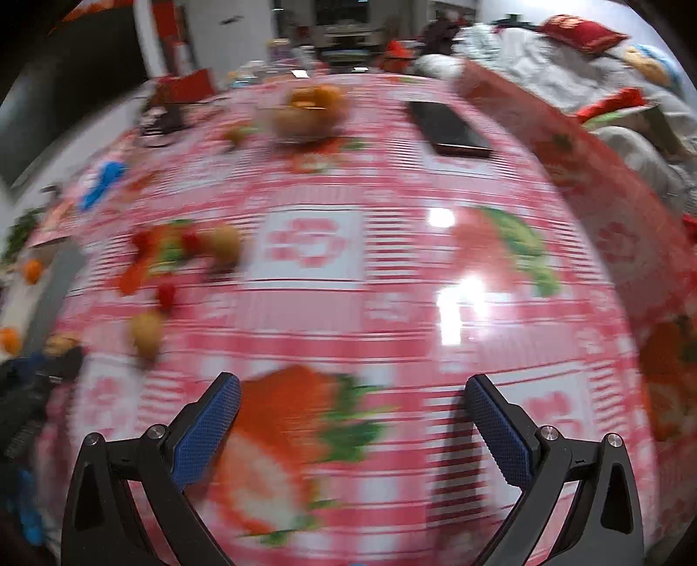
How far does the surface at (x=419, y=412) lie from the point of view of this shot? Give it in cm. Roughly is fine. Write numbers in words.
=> Ten centimetres
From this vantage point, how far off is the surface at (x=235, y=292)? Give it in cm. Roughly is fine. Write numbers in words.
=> Fourteen centimetres
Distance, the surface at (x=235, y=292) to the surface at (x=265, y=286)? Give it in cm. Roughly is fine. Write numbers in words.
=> Two centimetres
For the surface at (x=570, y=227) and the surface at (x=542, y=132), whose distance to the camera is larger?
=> The surface at (x=542, y=132)
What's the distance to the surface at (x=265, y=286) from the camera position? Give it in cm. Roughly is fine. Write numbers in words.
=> Fourteen centimetres
